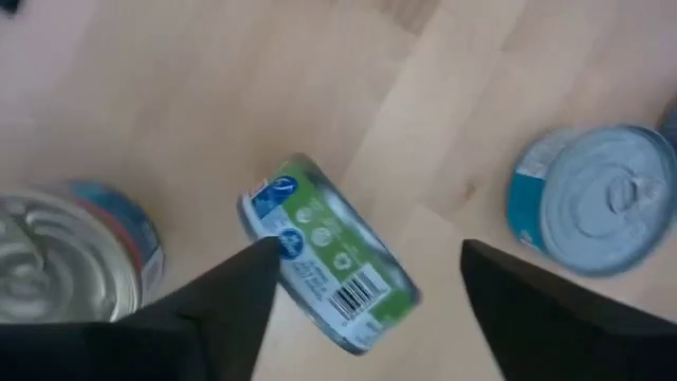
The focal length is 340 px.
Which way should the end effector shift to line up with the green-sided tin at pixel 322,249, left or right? left
